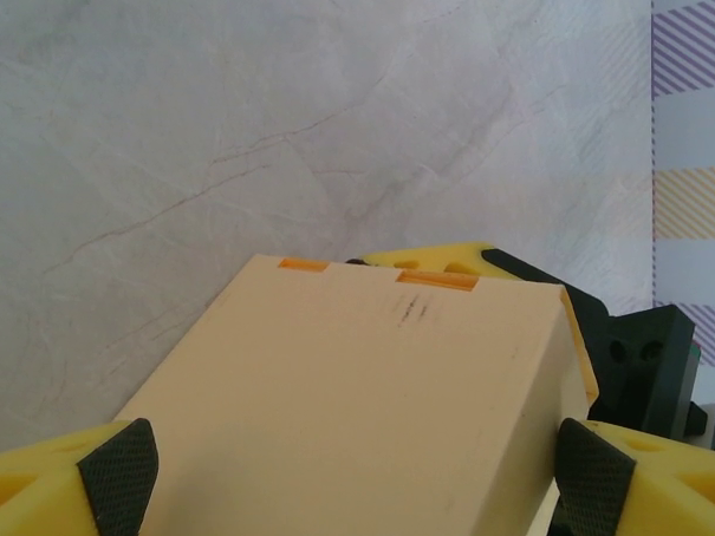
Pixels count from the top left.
The surface at [30, 119] lies at roughly 107 mm from the camera.
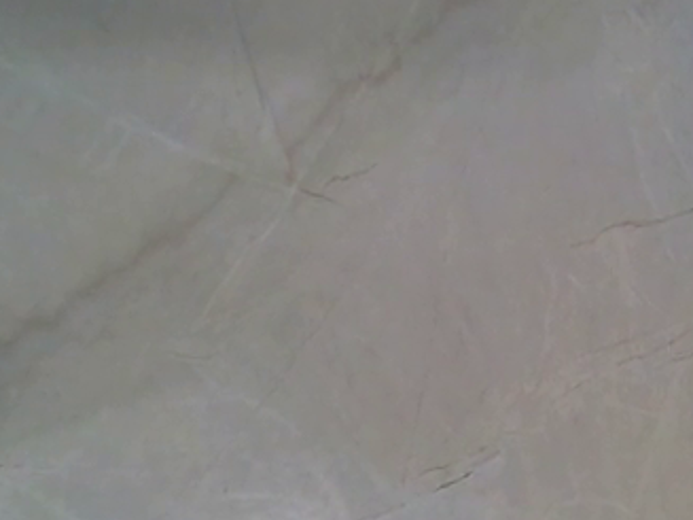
The surface at [649, 393] lies at roughly 193 mm from the camera.
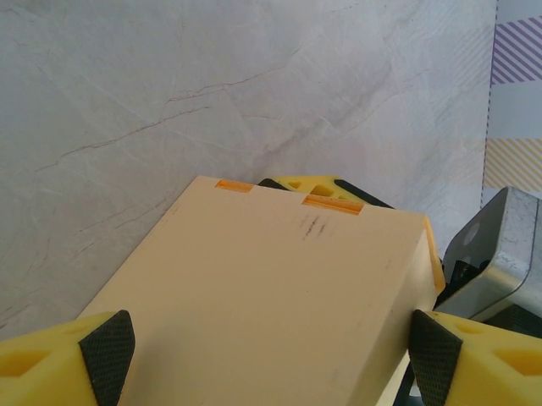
The surface at [528, 245] lies at roughly 97 mm from the camera.
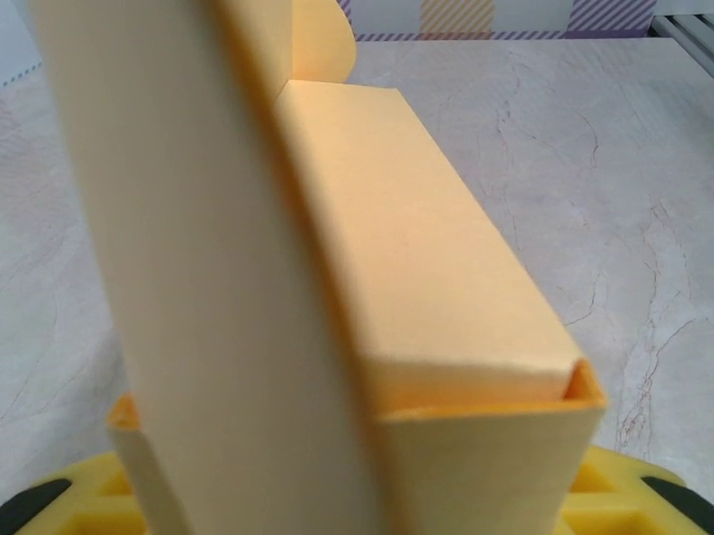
The surface at [690, 425] lies at roughly 162 mm from the camera.
